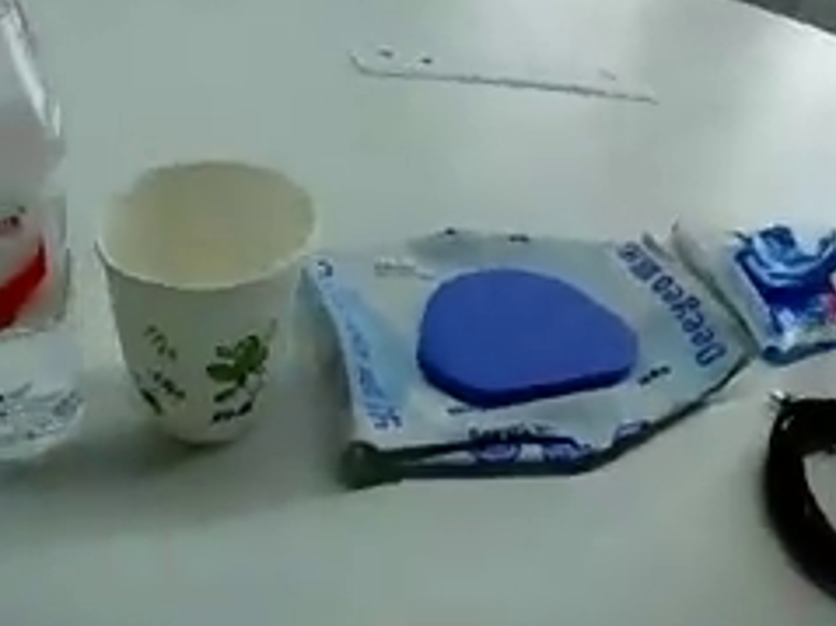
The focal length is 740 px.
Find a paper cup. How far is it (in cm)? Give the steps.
Pixel: (204, 239)
Endpoints: (154, 409), (230, 161)
Apparent size = sqrt((230 - 154)^2 + (409 - 161)^2) = 259 px
Physical size ≈ 8.8 cm
Distance from the camera = focal length * physical size / apparent size = 740 * 8.8 / 259 = 25.1 cm
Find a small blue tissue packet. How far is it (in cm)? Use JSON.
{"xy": [771, 274], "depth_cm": 40.9}
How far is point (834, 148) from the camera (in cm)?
72.7
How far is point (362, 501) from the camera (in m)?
0.259
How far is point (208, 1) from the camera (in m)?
0.573
